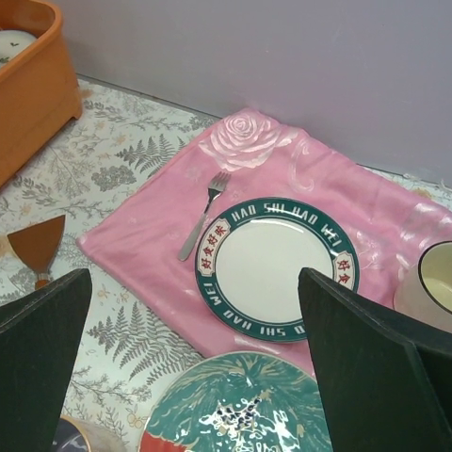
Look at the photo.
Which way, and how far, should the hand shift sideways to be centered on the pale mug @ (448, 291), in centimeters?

Right 29.2 centimeters.

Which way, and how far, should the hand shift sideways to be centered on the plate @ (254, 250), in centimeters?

Right 7.6 centimeters.

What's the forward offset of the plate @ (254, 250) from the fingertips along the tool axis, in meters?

0.212 meters.

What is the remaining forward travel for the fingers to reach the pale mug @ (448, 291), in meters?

0.138 meters.

